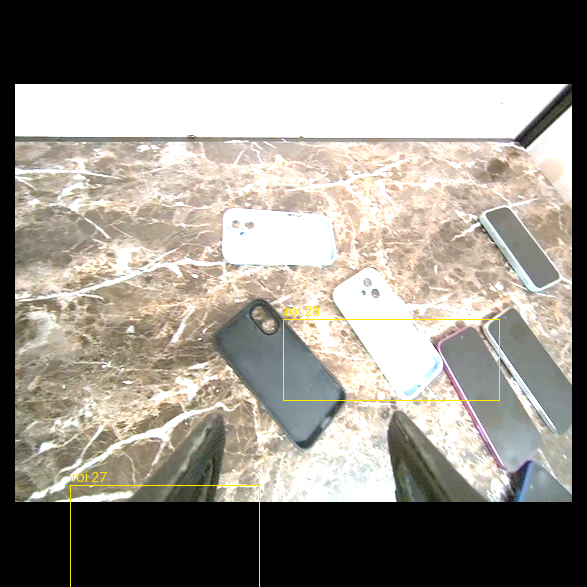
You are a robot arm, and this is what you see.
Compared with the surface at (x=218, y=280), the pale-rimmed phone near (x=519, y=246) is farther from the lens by 8.9 cm.
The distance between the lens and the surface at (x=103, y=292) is 26.7 cm.
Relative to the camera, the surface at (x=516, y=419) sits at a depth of 26.8 cm.
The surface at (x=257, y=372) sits 25.5 cm from the camera.
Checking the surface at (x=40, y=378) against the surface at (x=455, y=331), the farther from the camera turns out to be the surface at (x=455, y=331).
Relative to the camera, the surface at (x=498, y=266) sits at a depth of 37.0 cm.
